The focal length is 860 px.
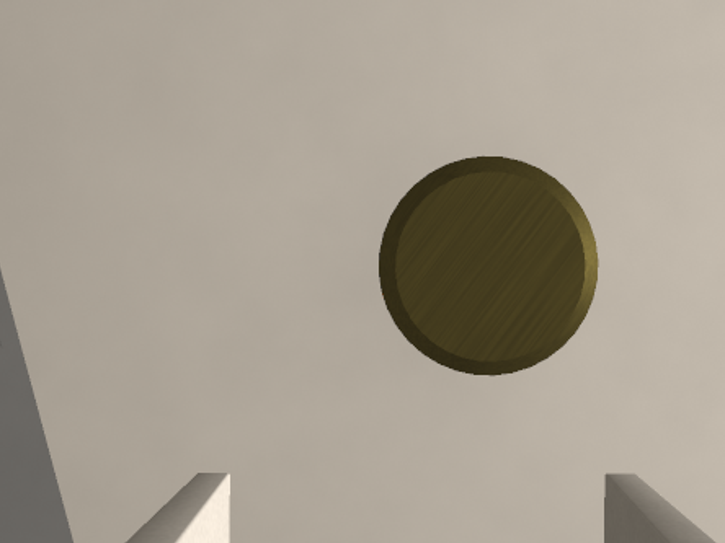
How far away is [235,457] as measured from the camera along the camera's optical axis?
34.2 centimetres

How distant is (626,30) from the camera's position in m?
0.327

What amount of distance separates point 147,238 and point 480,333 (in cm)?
17.9

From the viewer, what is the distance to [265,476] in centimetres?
34.2

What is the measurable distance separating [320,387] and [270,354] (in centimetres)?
2.4

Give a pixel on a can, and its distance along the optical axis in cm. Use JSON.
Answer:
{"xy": [489, 266], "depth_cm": 20.1}

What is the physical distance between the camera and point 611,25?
0.328 meters

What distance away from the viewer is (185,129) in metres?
0.337

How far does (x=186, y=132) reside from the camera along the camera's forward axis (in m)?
0.337

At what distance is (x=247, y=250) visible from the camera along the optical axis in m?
0.338

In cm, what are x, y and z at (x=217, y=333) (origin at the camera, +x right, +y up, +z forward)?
(-5.6, -2.4, 34.0)

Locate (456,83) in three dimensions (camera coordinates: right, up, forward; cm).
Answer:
(3.7, 7.3, 33.1)

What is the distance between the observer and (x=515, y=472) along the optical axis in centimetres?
33.8

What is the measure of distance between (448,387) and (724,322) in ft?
0.368
